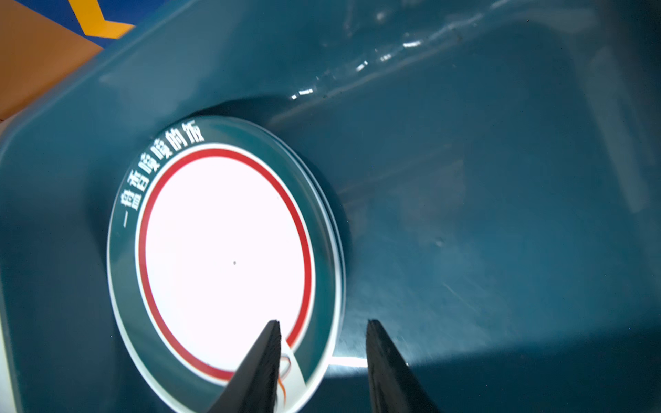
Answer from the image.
> If you stood opposite the camera facing the lens, which side is the rectangular dark teal plastic bin at (483, 125) on, right or left?
Left
> To push the round white teal-rimmed plate at (229, 250) off the farther of the photo's left and right edges, which side of it do I poke, left or right?
Left
